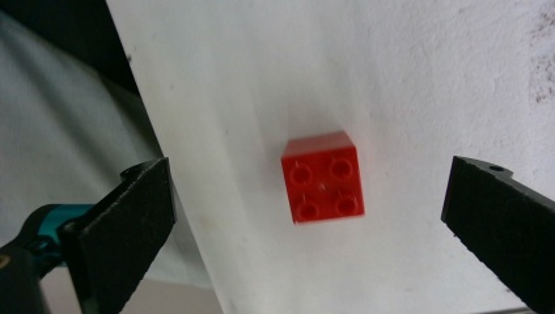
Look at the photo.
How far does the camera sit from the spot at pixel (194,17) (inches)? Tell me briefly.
Seen from the camera, the spot at pixel (194,17) lies at a depth of 5.6 in.
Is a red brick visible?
Yes.
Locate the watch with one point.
I can't find the watch in this picture.
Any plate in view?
No.
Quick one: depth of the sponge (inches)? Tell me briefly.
No sponge in view, so I can't say.
